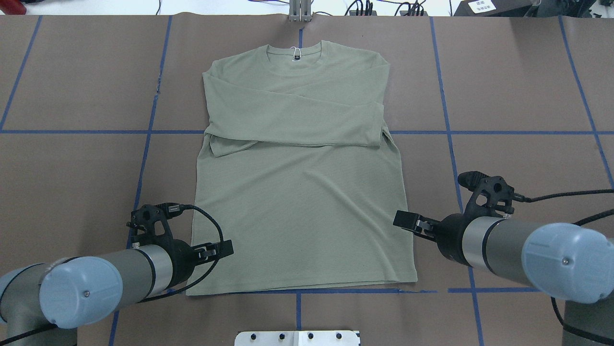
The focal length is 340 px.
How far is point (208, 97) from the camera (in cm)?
90.5
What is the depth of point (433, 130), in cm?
90.2
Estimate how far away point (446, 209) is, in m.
0.827
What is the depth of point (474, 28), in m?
1.028
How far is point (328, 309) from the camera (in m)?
0.744
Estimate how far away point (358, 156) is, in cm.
87.2
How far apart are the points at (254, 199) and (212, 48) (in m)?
0.484
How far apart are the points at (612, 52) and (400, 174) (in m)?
0.784
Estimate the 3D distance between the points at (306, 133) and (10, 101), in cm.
82.0
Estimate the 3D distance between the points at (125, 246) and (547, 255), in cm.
81.5
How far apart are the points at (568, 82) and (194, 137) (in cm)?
107.4
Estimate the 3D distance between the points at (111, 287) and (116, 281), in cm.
0.9
